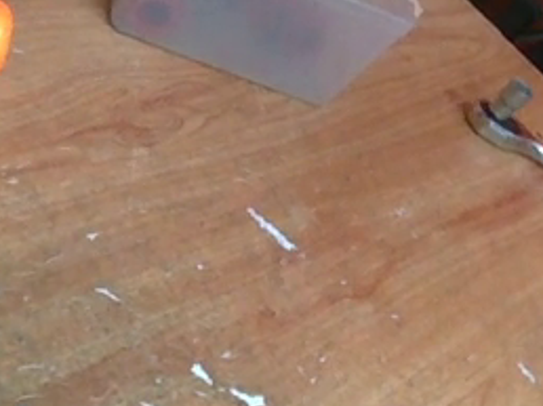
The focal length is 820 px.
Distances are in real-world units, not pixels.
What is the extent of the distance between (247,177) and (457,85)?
24.1 centimetres

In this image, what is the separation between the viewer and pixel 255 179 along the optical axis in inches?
15.35

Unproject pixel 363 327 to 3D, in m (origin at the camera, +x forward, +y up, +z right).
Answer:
(0.366, -0.053, 0.038)

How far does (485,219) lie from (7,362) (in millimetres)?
302

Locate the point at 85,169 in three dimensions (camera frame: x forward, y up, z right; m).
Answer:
(0.333, 0.014, -0.077)

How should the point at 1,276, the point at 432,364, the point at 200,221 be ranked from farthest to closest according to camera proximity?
the point at 432,364
the point at 200,221
the point at 1,276

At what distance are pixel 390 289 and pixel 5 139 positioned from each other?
0.188 metres

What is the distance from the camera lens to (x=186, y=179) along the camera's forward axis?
36.3 centimetres

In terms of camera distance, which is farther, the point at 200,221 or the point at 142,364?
the point at 200,221

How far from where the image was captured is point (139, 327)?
299mm

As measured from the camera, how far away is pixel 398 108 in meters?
0.510

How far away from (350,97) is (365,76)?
0.032 metres

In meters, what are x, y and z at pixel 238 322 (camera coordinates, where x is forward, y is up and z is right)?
(0.327, -0.047, -0.014)

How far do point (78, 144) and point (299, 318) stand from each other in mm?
117

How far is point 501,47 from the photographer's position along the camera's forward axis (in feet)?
2.171

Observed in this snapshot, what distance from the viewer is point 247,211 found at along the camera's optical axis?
1.221 ft

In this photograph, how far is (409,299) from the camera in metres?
0.395

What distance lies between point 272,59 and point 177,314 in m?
0.166

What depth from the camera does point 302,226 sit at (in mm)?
387

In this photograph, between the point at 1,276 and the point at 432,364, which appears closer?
the point at 1,276

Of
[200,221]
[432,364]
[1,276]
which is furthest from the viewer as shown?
[432,364]

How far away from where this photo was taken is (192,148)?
0.379m
